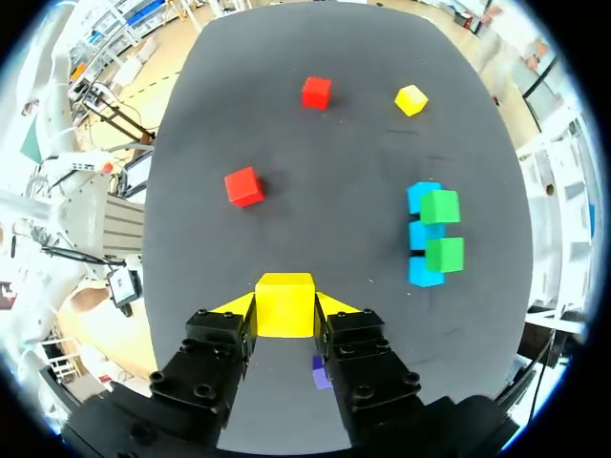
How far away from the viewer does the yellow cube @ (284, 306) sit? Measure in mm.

Maybe 97mm.

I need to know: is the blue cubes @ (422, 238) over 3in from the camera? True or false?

True

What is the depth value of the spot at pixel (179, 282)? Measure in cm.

22.0cm.

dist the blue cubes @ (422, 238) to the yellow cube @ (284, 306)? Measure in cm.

Looks like 15.7cm.

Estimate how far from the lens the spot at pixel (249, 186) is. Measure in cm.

19.4cm from the camera.

